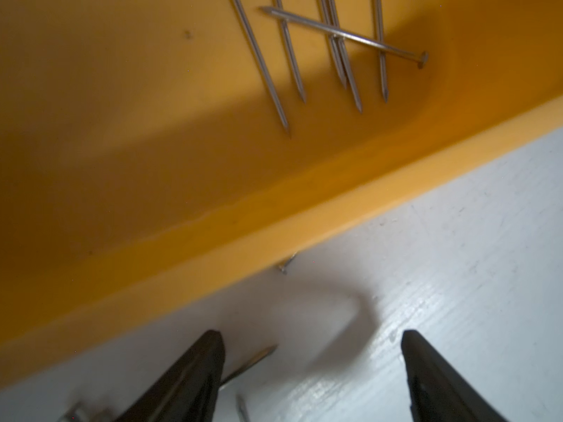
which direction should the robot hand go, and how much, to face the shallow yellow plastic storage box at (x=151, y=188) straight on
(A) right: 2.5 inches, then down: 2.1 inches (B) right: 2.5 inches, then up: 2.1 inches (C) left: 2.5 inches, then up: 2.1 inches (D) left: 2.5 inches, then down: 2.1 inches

(C) left: 2.5 inches, then up: 2.1 inches

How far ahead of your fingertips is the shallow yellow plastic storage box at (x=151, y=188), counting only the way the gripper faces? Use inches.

0.9 inches.

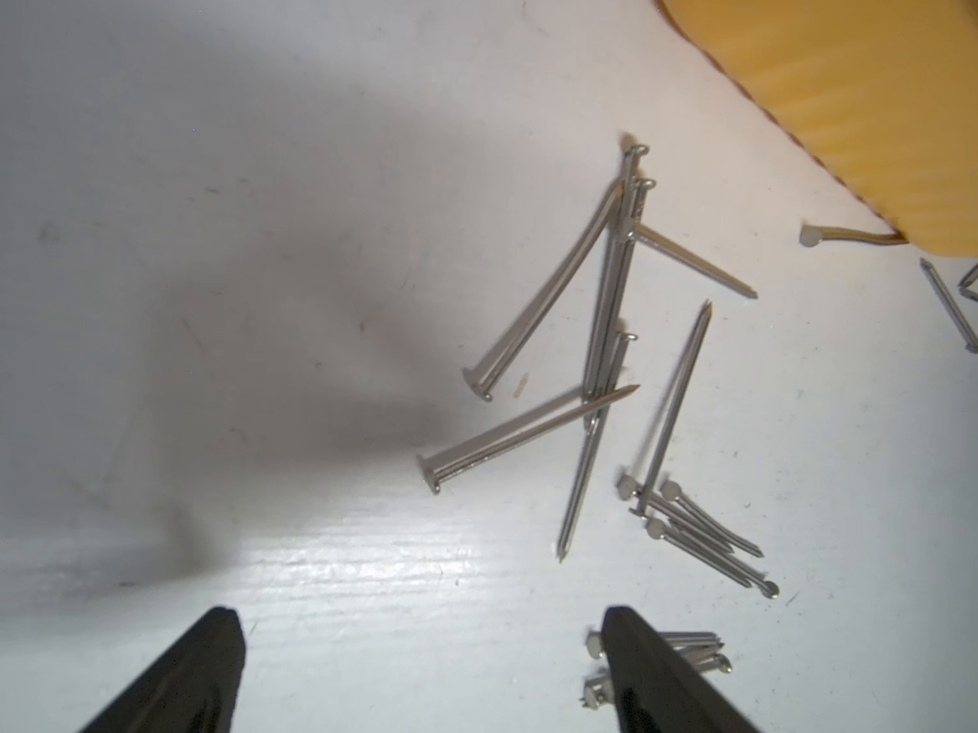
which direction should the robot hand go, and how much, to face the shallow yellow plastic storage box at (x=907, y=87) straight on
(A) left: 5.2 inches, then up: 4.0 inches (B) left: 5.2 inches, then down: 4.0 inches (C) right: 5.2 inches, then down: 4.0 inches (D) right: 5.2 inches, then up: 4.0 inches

(D) right: 5.2 inches, then up: 4.0 inches

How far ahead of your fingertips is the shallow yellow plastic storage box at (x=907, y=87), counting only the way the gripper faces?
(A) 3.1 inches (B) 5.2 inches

(A) 3.1 inches

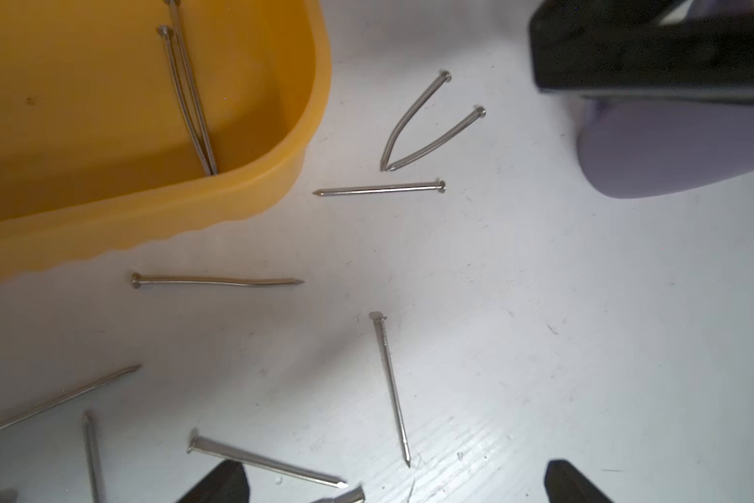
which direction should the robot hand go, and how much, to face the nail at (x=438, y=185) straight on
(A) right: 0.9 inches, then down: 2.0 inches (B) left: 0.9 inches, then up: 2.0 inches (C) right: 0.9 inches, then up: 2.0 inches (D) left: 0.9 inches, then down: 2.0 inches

(C) right: 0.9 inches, then up: 2.0 inches

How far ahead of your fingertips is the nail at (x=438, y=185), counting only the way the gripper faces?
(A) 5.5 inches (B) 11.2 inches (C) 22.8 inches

(A) 5.5 inches

